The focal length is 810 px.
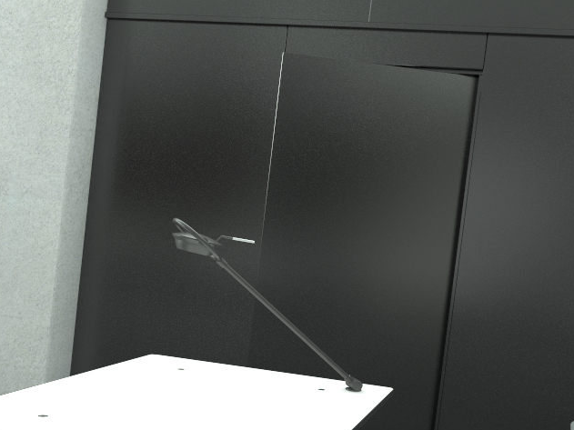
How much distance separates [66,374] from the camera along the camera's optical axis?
4145 mm

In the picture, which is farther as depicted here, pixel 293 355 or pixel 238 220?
pixel 238 220

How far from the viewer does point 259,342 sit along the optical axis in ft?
11.9

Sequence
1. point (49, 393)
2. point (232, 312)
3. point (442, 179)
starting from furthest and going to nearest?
point (232, 312), point (442, 179), point (49, 393)

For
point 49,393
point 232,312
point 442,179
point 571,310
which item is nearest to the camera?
point 49,393

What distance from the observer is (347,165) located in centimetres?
364

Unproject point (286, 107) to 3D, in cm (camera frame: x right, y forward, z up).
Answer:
(0, 364, 48)

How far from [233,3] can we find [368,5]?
668 millimetres

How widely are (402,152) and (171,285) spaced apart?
1.31 meters

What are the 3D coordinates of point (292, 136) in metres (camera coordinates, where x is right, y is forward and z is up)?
(0.03, 3.63, 0.35)

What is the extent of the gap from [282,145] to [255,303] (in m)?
0.72

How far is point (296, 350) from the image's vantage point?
3.64 metres

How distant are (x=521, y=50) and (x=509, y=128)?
351 millimetres

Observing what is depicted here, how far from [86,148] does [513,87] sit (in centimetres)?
208

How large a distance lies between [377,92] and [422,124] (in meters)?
0.25

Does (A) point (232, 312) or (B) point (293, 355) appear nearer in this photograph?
(B) point (293, 355)

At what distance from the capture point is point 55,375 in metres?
4.05

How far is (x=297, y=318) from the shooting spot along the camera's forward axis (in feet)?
11.9

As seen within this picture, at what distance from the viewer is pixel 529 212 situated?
3.50 meters

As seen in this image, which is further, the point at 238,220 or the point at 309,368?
the point at 238,220

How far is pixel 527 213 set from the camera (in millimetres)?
3505

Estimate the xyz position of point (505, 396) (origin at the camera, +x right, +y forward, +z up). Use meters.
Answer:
(0.98, 3.51, -0.81)

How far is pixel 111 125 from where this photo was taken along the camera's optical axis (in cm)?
415
